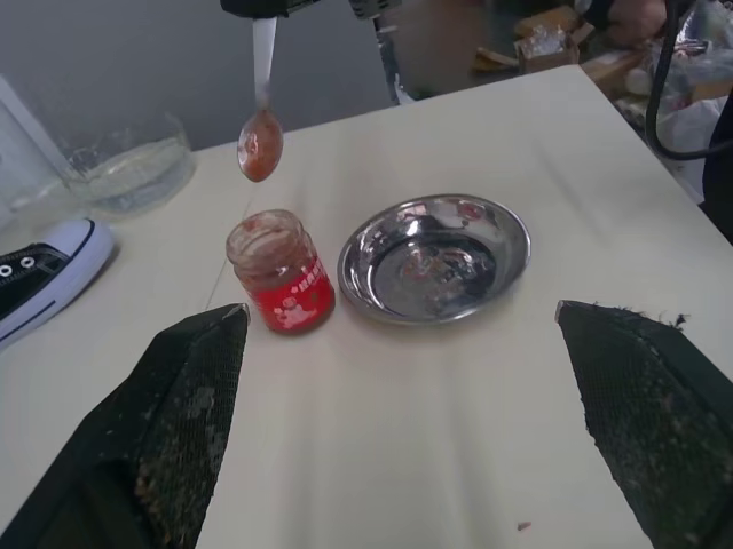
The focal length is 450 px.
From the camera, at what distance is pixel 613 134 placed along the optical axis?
41.9 centimetres

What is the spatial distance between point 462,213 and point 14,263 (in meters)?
0.407

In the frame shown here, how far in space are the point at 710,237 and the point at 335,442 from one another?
286 millimetres

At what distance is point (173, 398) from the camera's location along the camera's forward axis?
64mm

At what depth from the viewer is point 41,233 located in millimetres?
558

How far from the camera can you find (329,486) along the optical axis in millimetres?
247

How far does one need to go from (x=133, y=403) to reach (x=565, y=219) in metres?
0.352

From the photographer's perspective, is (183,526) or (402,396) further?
(402,396)

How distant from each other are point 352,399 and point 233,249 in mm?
126

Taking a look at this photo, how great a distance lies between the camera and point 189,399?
6.9 cm

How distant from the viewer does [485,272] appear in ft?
1.062

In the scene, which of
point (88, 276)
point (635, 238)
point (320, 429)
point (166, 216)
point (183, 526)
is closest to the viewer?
point (183, 526)

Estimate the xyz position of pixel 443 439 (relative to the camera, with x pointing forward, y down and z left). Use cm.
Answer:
(25.0, 9.1, -4.3)

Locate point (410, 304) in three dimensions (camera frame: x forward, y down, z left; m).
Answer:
(0.317, 0.020, -0.031)

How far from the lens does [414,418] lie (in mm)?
264

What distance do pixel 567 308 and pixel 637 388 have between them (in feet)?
0.098

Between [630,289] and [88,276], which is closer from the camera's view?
[630,289]

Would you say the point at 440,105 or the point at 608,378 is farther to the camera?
the point at 440,105

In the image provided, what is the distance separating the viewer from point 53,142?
66.7 centimetres

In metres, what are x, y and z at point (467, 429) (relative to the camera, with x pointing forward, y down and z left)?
(0.250, 0.085, -0.056)

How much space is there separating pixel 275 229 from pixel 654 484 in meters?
0.266

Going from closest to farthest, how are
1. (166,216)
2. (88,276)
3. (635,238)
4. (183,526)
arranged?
(183,526)
(635,238)
(88,276)
(166,216)

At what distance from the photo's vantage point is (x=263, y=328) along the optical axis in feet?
1.145
